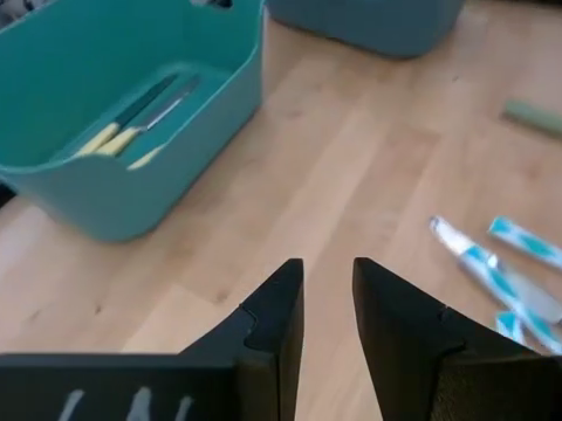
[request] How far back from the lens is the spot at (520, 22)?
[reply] That's 48.7cm.
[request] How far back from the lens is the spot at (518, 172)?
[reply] That's 34.8cm.
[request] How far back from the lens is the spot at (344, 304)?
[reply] That's 29.2cm.
